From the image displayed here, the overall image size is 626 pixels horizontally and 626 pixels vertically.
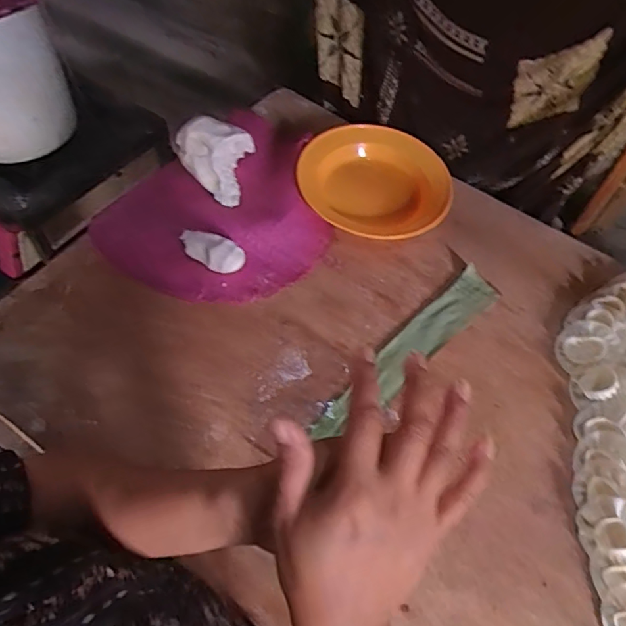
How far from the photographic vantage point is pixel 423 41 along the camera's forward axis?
70.9cm

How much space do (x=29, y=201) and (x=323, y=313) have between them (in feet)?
1.681

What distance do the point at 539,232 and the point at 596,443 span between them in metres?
0.321

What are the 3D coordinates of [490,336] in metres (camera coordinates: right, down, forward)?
(0.230, 0.030, 0.659)

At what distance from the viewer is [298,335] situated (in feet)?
2.077

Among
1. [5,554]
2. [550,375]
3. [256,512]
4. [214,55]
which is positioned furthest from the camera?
[214,55]

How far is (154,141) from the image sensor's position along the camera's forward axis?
933 mm

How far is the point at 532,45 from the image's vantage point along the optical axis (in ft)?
2.066

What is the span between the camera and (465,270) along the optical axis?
68.9 cm

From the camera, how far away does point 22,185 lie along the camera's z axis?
33.14 inches

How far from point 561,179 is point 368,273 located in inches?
11.85

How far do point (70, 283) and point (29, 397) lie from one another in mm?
150

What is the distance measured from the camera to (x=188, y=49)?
113.2cm

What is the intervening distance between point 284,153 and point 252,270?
22.2 centimetres

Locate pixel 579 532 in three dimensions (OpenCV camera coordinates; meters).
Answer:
(0.280, 0.230, 0.527)

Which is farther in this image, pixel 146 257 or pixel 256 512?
pixel 146 257

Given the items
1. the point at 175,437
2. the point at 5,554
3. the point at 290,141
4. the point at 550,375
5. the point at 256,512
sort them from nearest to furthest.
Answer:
1. the point at 5,554
2. the point at 256,512
3. the point at 175,437
4. the point at 550,375
5. the point at 290,141

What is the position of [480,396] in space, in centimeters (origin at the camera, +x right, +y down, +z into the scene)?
(20.0, 10.0, 60.5)

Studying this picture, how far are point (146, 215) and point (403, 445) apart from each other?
540 millimetres

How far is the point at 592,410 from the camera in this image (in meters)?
0.592

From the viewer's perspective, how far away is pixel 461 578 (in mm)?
501

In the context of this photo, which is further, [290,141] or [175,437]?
[290,141]

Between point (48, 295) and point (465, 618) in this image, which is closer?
point (465, 618)
